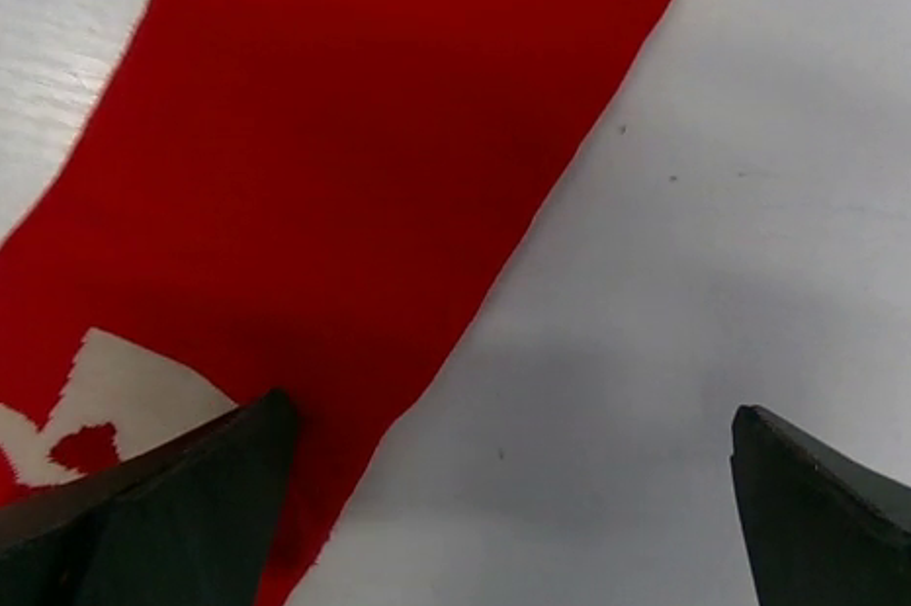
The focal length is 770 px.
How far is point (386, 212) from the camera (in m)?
0.152
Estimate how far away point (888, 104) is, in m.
0.175
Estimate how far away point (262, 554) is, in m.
0.133
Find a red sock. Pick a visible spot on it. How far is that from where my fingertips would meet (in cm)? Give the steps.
Where the fingertips would meet: pixel (510, 418), depth ~ 14.9 cm
Red sock: pixel (384, 43), depth ~ 14.4 cm
Forward = object depth - fingertip depth = 14.4 - 14.9 = -0.5 cm
Right of the fingertips ~ -2.4 cm
Down from the fingertips ~ -7.1 cm
Distance = sqrt(forward**2 + right**2 + down**2) = sqrt((-0.5)**2 + (-2.4)**2 + (-7.1)**2) = 7.5 cm
